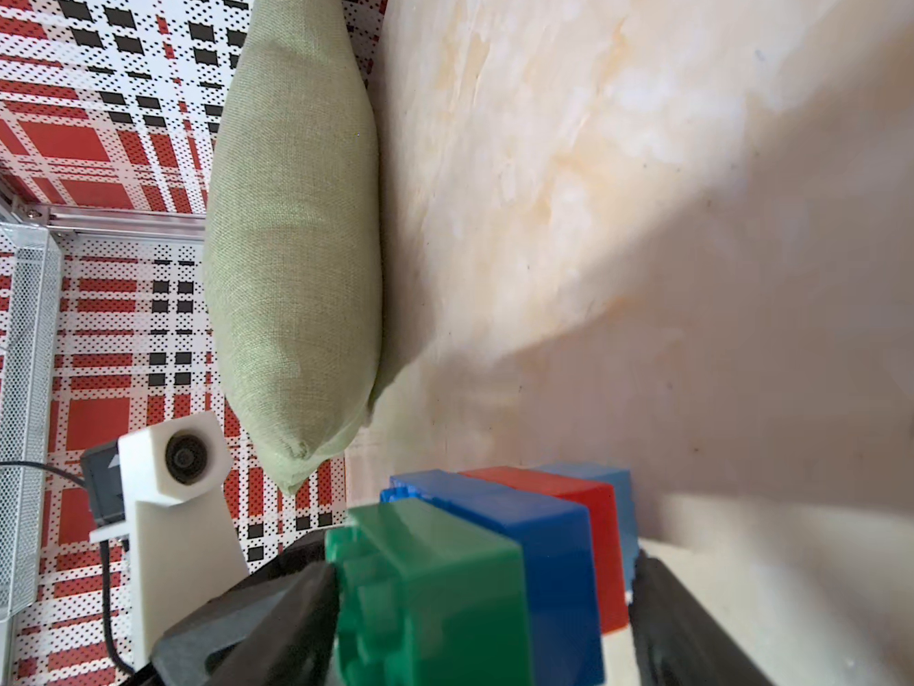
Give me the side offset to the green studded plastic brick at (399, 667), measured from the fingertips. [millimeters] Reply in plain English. The left/right displacement of the green studded plastic brick at (399, 667) relative to the tool tip is 12 mm left.
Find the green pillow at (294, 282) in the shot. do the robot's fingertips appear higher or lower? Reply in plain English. The robot's fingertips are lower in the shot.
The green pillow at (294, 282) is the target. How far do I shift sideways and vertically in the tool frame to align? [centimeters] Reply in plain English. In the end effector's frame, pointing the fingers straight at the green pillow at (294, 282) calls for a shift of 13.2 cm left and 2.4 cm down.
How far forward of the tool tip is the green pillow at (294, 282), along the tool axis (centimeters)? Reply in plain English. Only counting the approach direction, the green pillow at (294, 282) is forward of the fingertip plane by 24.1 cm.
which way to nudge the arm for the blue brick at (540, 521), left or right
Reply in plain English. With the gripper as reference, the blue brick at (540, 521) sits to the right.
